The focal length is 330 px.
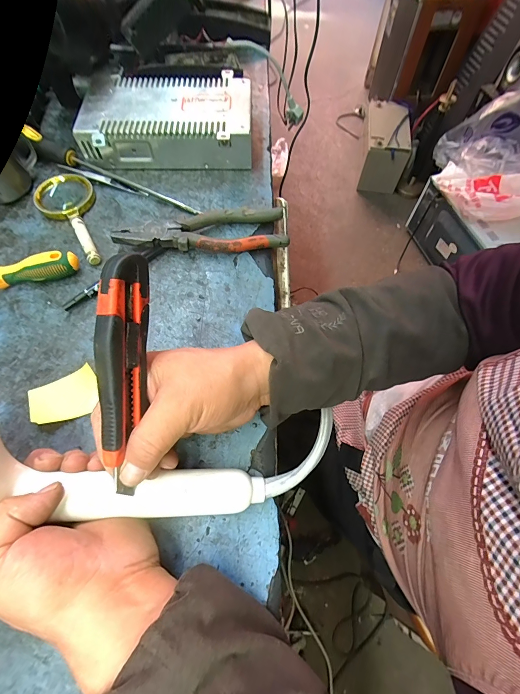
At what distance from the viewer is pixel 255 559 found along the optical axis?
0.859ft

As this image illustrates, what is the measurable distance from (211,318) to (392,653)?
1.055 m

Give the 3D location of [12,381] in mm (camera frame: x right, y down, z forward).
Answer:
(-237, 34, 318)

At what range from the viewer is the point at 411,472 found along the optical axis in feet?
1.127

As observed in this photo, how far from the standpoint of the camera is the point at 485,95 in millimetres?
1330

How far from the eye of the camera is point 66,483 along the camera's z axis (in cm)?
23.7

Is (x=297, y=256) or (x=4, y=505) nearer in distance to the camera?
(x=4, y=505)

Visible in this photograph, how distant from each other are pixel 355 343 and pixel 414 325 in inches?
2.23

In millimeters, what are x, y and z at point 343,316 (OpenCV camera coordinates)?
(71, -26, 284)

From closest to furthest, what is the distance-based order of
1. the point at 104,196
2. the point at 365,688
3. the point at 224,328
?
the point at 224,328
the point at 104,196
the point at 365,688

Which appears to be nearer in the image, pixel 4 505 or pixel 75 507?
pixel 4 505

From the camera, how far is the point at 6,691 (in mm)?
231

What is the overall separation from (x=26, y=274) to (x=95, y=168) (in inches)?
6.95

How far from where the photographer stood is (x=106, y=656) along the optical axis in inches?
7.02

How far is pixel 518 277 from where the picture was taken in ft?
0.834

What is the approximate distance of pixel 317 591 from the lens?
3.028 ft

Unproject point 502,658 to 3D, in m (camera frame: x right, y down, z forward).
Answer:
(0.139, 0.178, 0.190)

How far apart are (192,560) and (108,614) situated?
0.083 m

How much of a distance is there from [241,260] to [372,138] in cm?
142.0

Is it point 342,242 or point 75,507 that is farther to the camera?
point 342,242

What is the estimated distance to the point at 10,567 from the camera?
183 mm

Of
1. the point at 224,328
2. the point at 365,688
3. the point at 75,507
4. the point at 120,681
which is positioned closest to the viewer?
the point at 120,681

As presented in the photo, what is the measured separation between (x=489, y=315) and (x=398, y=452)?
183 mm
